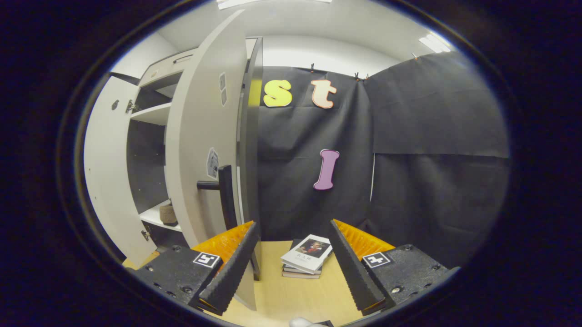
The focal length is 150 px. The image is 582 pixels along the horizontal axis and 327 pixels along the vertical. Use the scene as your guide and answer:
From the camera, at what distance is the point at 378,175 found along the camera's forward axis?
2.752 feet

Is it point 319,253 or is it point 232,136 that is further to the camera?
point 319,253

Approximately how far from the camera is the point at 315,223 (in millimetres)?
917

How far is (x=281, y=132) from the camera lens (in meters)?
0.891

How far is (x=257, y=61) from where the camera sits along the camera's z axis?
1.098 feet

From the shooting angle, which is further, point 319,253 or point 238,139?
point 319,253

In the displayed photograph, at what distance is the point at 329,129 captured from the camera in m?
0.890

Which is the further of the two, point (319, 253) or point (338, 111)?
point (338, 111)

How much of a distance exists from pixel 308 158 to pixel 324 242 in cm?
56.5

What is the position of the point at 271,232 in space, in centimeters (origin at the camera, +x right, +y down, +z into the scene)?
(-13.6, 50.3, 88.8)

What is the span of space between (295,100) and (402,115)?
69.5 cm

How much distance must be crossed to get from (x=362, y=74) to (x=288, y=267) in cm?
159.1

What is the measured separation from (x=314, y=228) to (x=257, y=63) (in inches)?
42.23

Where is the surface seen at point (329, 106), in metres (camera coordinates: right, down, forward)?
(0.260, -0.464, 0.891)

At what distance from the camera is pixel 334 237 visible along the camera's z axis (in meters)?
0.122

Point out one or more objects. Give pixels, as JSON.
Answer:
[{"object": "wooden floor", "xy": [291, 300]}]

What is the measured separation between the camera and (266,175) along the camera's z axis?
87.4cm

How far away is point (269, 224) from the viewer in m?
0.883
